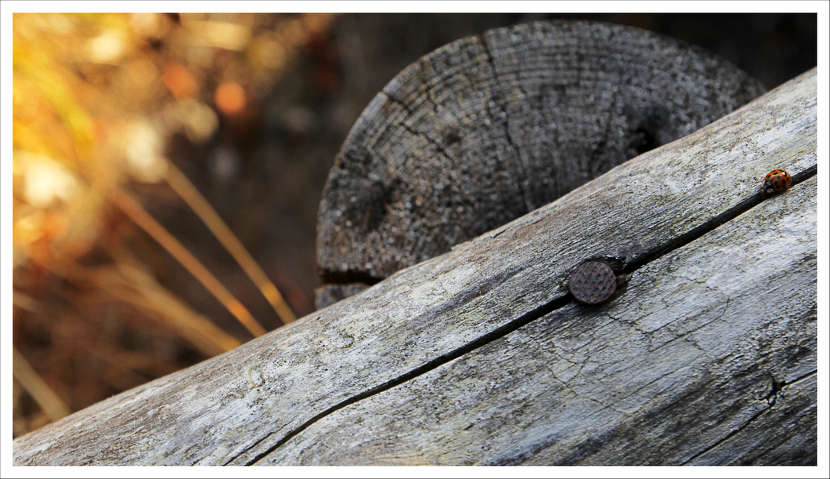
The camera depth at the weathered wooden log at [530, 338] is 13 cm.
The estimated depth of the surface at [676, 90] from the camera is 17 cm.
The range from the camera to the surface at [397, 336] is 13 cm.
